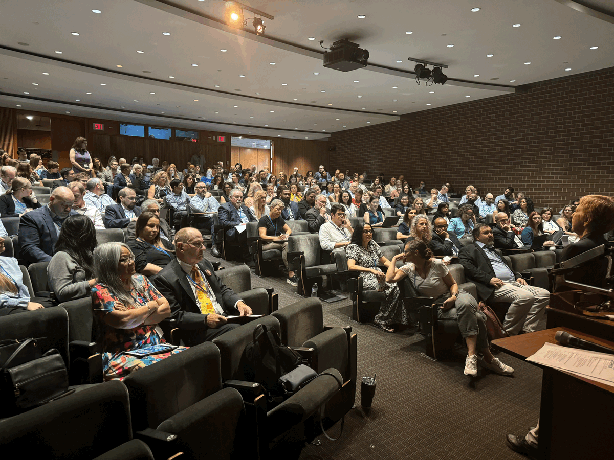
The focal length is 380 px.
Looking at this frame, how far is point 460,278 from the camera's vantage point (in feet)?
11.7

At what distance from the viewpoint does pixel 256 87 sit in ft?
32.6

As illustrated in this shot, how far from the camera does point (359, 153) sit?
16.5 meters

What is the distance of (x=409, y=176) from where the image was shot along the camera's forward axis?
14133 mm

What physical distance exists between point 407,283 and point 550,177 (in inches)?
343

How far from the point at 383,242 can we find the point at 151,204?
3.07 metres

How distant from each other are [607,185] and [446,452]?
30.9ft

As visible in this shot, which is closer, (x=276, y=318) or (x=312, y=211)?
(x=276, y=318)

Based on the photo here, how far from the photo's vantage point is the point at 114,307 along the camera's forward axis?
1.88m

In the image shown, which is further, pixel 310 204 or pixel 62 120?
pixel 62 120

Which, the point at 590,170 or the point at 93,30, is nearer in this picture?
the point at 93,30

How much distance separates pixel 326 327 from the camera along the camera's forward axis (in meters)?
2.46

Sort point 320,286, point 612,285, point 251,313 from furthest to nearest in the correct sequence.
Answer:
point 320,286 → point 251,313 → point 612,285

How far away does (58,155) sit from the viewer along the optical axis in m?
13.3

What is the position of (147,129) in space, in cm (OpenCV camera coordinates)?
(-633, -400, 1486)

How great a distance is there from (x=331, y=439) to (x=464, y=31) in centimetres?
651

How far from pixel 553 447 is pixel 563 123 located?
33.5 feet

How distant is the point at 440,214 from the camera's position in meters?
6.18

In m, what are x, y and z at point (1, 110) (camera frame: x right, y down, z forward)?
(-9.83, -3.84, 12.08)

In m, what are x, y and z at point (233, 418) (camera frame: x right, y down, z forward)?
(-0.30, 0.76, 1.51)

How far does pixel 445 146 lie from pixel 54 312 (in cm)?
1271

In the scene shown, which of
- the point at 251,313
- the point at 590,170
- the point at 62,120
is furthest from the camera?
the point at 62,120

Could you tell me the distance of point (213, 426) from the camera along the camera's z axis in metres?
1.44
